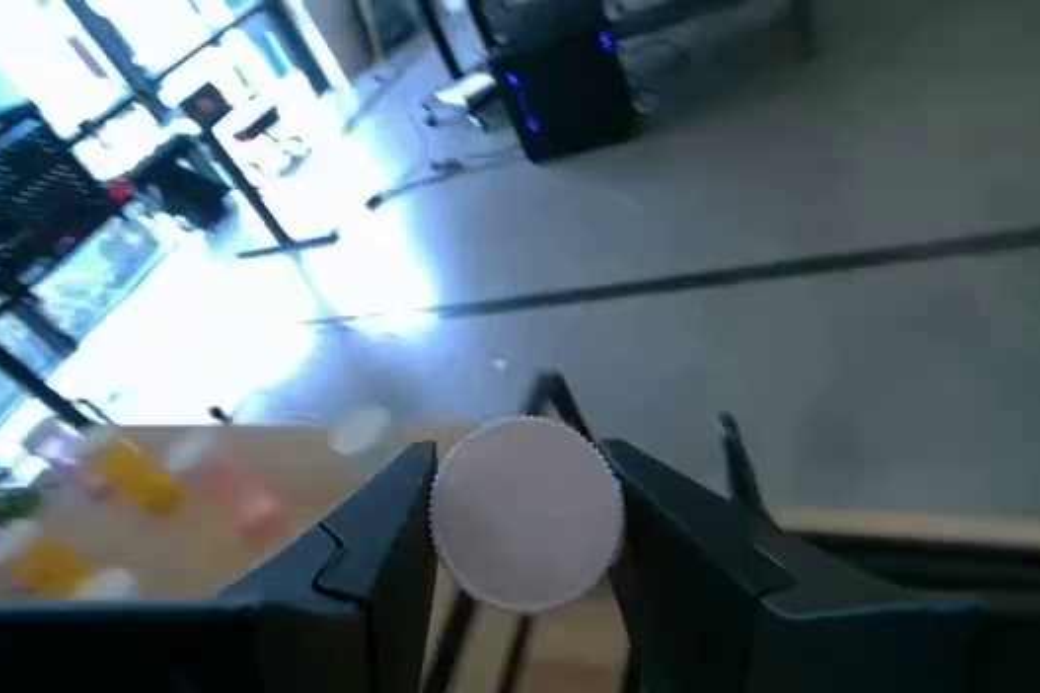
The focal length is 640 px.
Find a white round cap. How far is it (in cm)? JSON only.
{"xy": [525, 486], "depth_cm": 8.7}
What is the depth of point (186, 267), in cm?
350.5
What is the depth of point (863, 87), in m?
2.168
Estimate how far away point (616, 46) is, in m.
2.504
